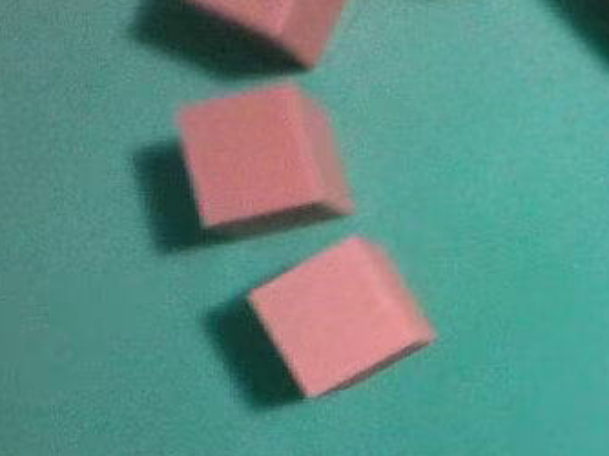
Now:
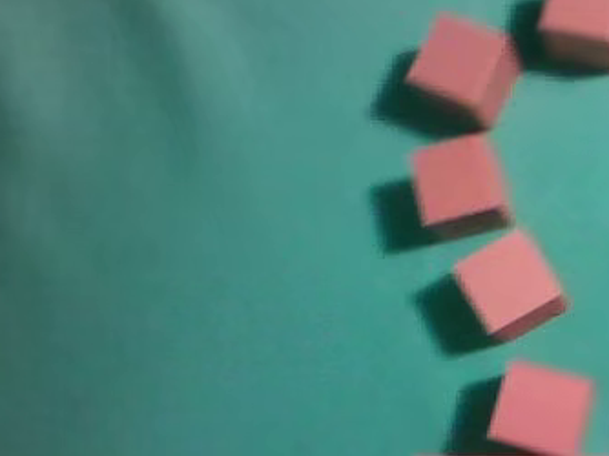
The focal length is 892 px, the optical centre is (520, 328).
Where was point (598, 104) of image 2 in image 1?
[476, 32]
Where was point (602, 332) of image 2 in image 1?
[481, 378]
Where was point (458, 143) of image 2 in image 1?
[258, 93]
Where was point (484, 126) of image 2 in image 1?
[299, 64]
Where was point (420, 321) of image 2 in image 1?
[212, 359]
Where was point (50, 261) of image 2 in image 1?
out of view
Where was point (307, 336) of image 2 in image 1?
[39, 379]
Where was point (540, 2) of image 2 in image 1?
out of view
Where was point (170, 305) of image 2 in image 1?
out of view
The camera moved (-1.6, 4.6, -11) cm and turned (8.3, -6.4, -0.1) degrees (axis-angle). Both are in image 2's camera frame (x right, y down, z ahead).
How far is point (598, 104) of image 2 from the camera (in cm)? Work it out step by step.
Same point in image 1: (476, 32)
Lens distortion: small
With the camera's turn undone = (476, 32) rotated by (-8.3, 6.4, 0.1) degrees = (576, 170)
Shift in y = 170 - 104 = 66 px
Pixels from centre = 170 - 328 = -158 px
Depth = (focal length × move down - pixels from centre × move ahead) / shift = (892 × 4.6 - (-158) × (-11)) / 66 = (4103.2 - 1738) / 66 = 2365.2 / 66 = 35.8 cm
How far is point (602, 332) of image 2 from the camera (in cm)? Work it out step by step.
Same point in image 1: (481, 378)
Lens distortion: small
With the camera's turn undone = (481, 378) rotated by (-8.3, 6.4, 0.1) degrees = (581, 510)
Shift in y = 510 - 332 = 178 px
Pixels from centre = 510 - 328 = 182 px
Depth = (focal length × move down - pixels from centre × move ahead) / shift = (892 × 4.6 - 182 × (-11)) / 178 = (4103.2 - (-2002)) / 178 = 6105.2 / 178 = 34.3 cm
